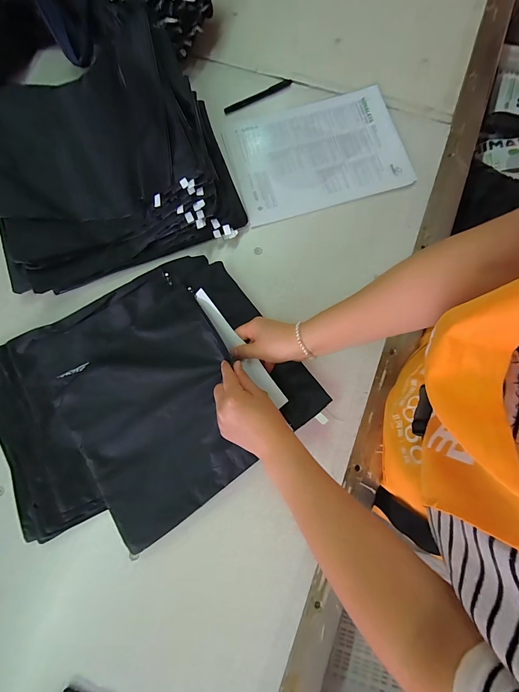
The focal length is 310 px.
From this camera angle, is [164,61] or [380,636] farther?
[164,61]

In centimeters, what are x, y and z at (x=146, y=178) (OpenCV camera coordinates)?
(-17.4, -25.8, 46.4)

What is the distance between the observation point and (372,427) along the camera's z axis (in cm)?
47.2

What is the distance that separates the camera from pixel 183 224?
1.610 ft

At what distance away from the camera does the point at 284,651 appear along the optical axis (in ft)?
1.378

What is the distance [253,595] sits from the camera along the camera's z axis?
1.437 ft

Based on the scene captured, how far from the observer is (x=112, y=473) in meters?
0.445

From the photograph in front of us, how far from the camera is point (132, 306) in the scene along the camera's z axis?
0.476 m

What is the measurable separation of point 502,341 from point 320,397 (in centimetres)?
23.9

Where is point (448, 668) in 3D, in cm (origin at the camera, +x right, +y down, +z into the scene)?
(12.5, 21.5, 22.5)

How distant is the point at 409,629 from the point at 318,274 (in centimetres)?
42.4

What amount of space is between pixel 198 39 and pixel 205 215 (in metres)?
0.379

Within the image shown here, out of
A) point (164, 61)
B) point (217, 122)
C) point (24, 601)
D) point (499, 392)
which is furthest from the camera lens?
point (217, 122)

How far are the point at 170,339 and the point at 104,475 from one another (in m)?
0.215

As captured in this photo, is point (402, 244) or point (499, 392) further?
point (402, 244)

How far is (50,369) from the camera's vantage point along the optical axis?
0.464 meters

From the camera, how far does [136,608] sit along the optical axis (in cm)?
42.9

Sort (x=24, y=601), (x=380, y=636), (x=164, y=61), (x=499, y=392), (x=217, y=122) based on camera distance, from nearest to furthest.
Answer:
1. (x=499, y=392)
2. (x=380, y=636)
3. (x=24, y=601)
4. (x=164, y=61)
5. (x=217, y=122)

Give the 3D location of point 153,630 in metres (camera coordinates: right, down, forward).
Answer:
(-0.143, 0.377, 0.426)

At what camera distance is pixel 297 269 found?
0.518m

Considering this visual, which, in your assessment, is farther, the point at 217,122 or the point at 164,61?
the point at 217,122

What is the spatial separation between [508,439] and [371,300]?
19.2 centimetres

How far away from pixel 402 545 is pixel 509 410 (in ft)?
0.515
